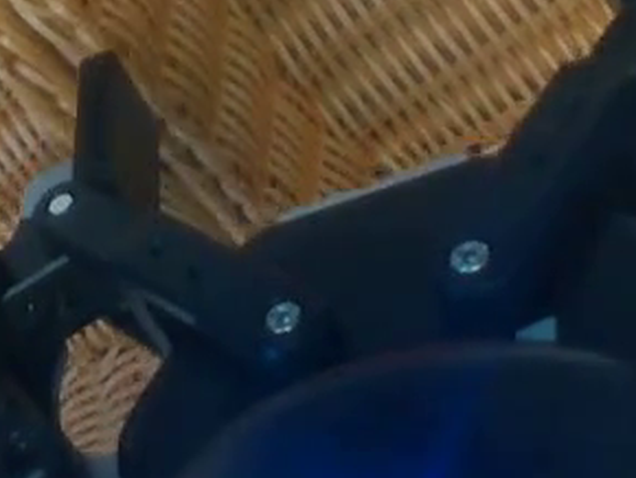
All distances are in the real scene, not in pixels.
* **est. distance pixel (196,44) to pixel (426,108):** 83 mm
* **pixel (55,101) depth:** 346 mm
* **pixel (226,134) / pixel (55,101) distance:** 51 mm
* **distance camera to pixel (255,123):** 385 mm
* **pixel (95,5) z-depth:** 339 mm
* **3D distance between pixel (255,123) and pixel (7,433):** 238 mm
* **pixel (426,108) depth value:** 417 mm
